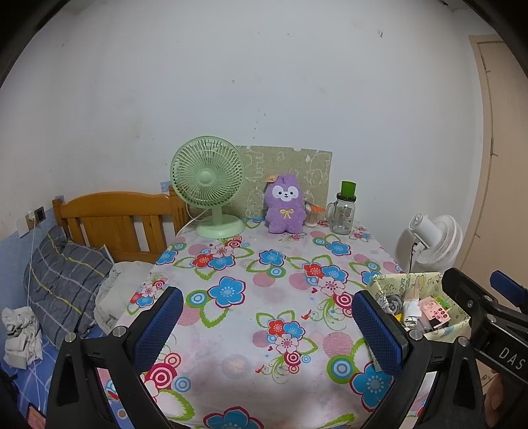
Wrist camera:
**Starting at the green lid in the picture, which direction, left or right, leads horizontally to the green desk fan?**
left

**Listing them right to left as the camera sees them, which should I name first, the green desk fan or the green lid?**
the green lid

